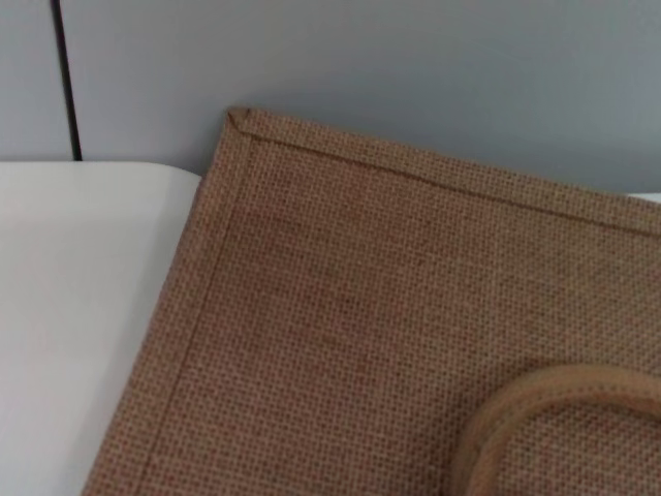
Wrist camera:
[INFO] the handle located at <537, 397> depth from viewpoint: 21.4 cm
[INFO] distance from camera to the spot at <564, 225>: 25.2 cm
[INFO] camera depth of the spot at <235, 133>: 25.3 cm
[INFO] distance between the spot at <542, 301> and the handle located at <537, 397>: 3.8 cm
[INFO] the spot at <251, 412> or the spot at <339, 237> nearer camera: the spot at <251, 412>
